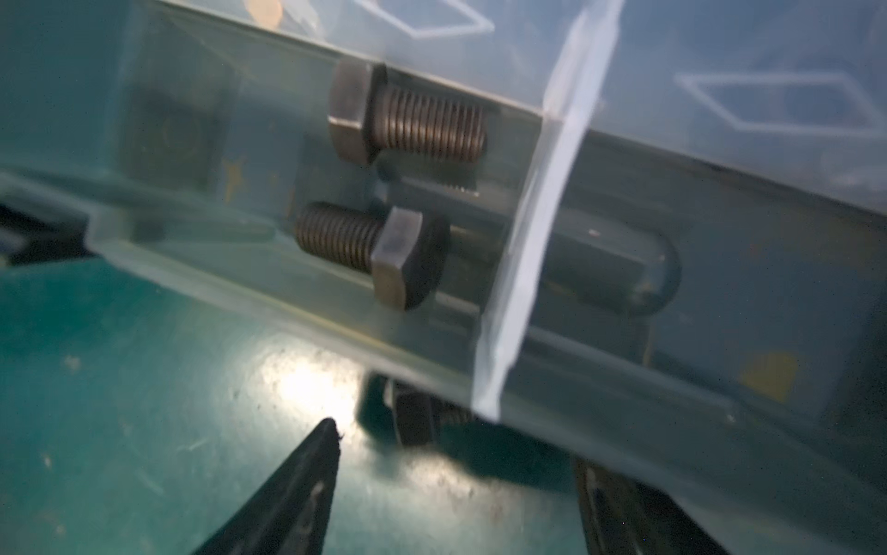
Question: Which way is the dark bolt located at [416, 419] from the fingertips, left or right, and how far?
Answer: left by 1.1 centimetres

